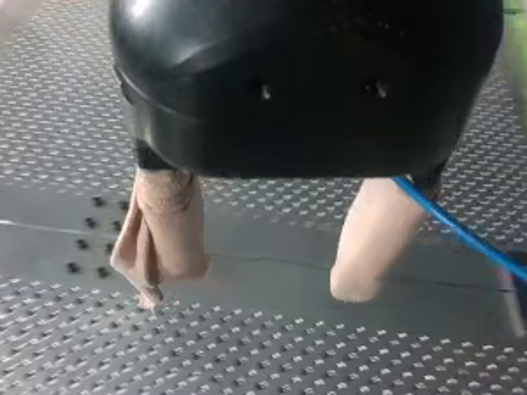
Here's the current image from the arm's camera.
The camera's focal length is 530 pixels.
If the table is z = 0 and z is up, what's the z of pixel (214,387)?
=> 0 mm
